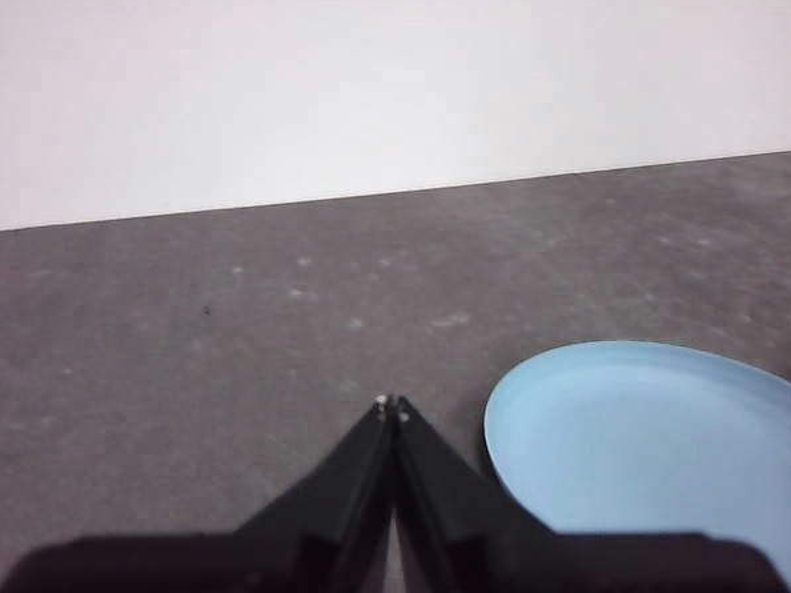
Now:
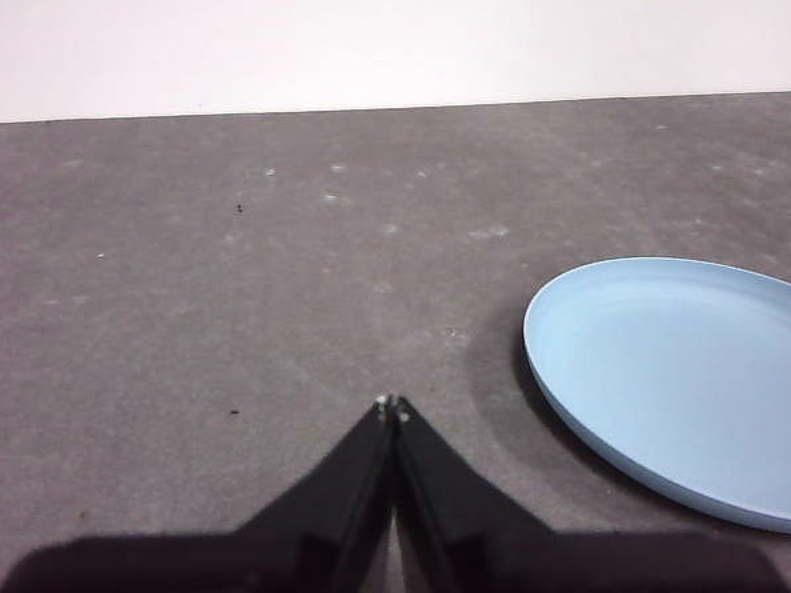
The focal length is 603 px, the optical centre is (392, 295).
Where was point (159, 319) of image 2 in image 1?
[125, 437]
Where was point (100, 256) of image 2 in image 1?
[67, 372]
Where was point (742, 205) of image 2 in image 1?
[690, 277]
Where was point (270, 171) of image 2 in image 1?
[238, 269]
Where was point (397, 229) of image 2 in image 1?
[362, 323]
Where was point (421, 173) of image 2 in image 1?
[384, 263]
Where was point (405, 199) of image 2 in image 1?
[369, 290]
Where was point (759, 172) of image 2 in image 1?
[705, 242]
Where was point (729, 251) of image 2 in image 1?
[680, 325]
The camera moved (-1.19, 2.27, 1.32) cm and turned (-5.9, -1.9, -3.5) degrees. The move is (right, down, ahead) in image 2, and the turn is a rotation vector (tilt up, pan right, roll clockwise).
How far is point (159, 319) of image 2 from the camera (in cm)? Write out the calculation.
Match in image 1: (125, 437)
Lens distortion: small
Without the rotation = (125, 437) rotated by (5.9, 1.9, 3.5) degrees = (147, 356)
Disparity in y = 356 − 319 = 37 px
Pixels from centre = 356 − 295 = 61 px
Depth = (focal length × move down − pixels from centre × move ahead) / disparity = (603 × 2.27 − 61 × 1.32) / 37 = (1368.81 − 80.52) / 37 = 1288.29 / 37 = 34.8 cm
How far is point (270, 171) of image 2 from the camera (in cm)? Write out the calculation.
Match in image 1: (238, 269)
Lens distortion: small
Without the rotation = (238, 269) rotated by (5.9, 1.9, 3.5) degrees = (261, 198)
Disparity in y = 198 − 171 = 27 px
Pixels from centre = 198 − 295 = -97 px
Depth = (focal length × move down − pixels from centre × move ahead) / disparity = (603 × 2.27 − (-97) × 1.32) / 27 = (1368.81 − (-128.04)) / 27 = 1496.85 / 27 = 55.4 cm
